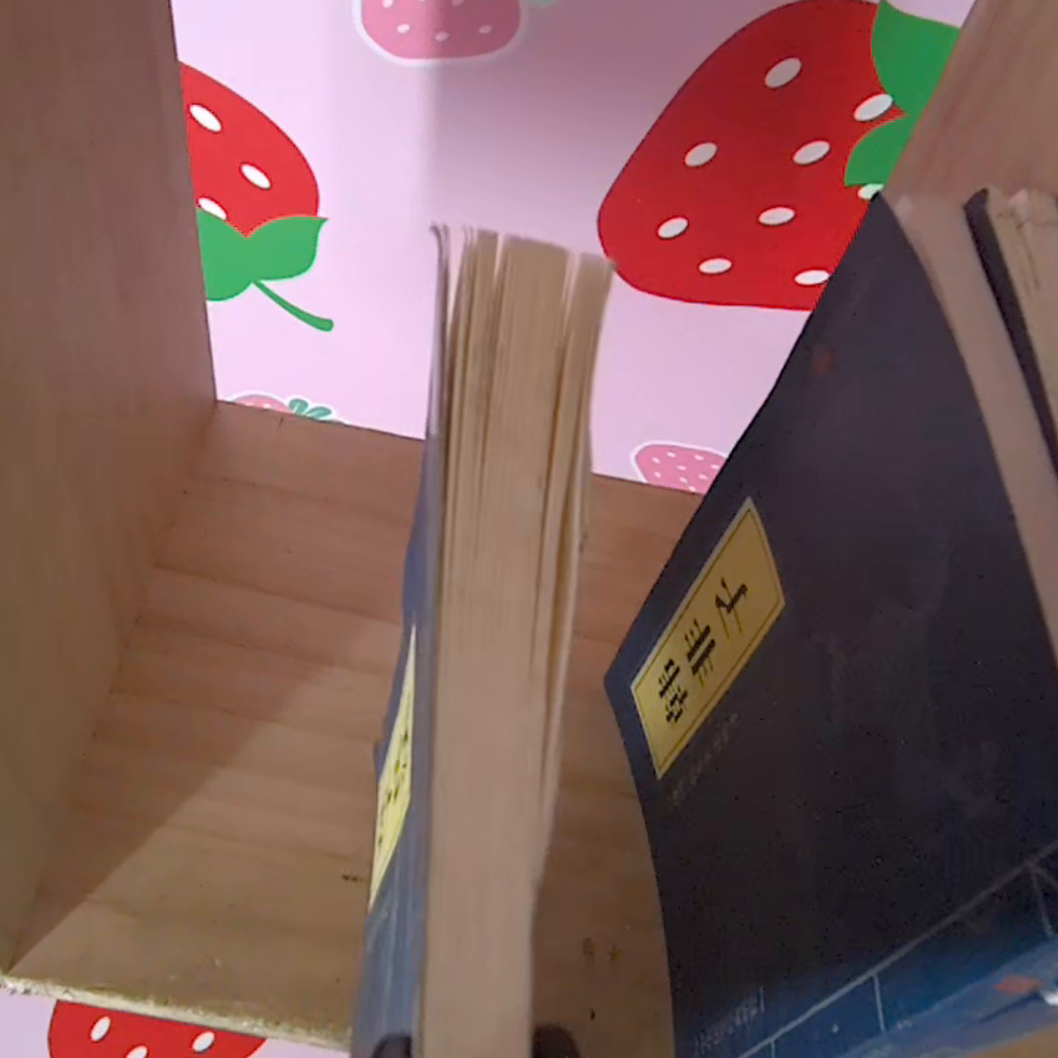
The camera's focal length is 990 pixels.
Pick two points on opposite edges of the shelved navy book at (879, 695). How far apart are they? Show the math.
Actual span ≈ 13.0 cm
Edges: (781, 373), (987, 1048)
Span in pixels = sqrt((987 - 781)^2 + (1048 - 373)^2) = 706 px
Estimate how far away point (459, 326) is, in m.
0.106
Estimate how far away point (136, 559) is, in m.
0.318
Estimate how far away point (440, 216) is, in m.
0.504
